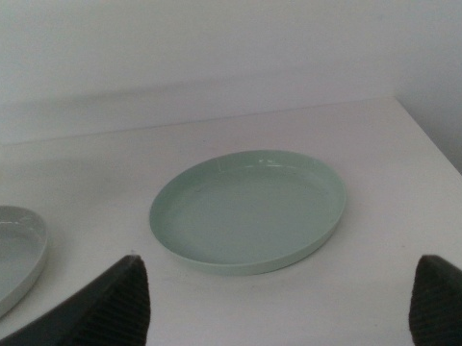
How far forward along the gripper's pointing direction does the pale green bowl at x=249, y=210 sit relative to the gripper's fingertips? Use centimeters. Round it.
29 cm
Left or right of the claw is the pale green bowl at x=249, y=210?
Left
